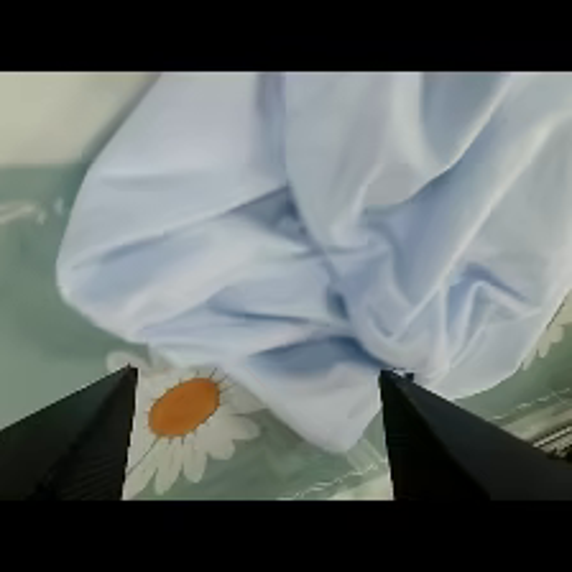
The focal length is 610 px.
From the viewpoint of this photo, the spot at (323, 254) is 31 centimeters away.
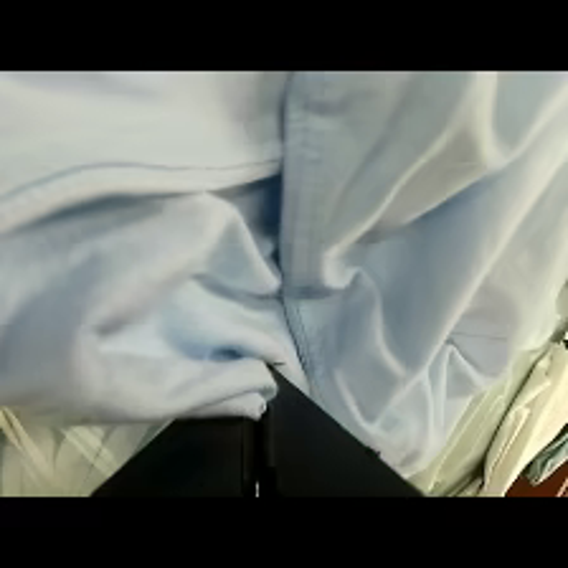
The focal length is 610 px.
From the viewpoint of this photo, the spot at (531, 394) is 74 centimeters away.
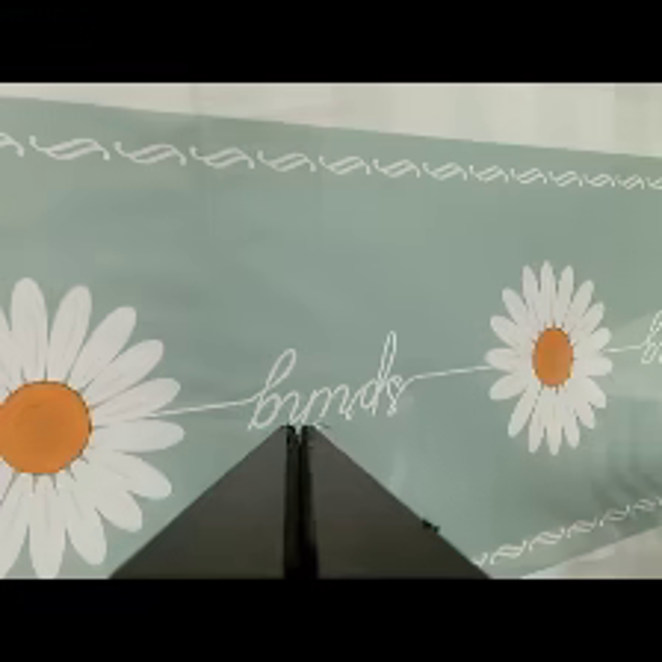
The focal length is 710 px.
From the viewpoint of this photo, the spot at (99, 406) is 30 centimeters away.
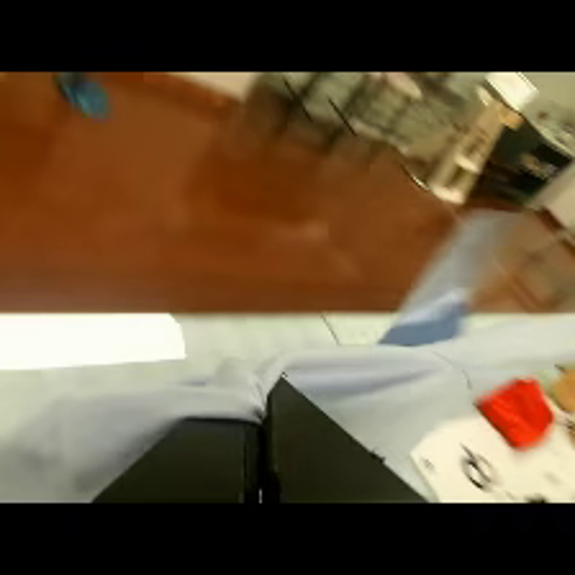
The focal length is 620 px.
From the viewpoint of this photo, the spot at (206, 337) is 97 centimeters away.
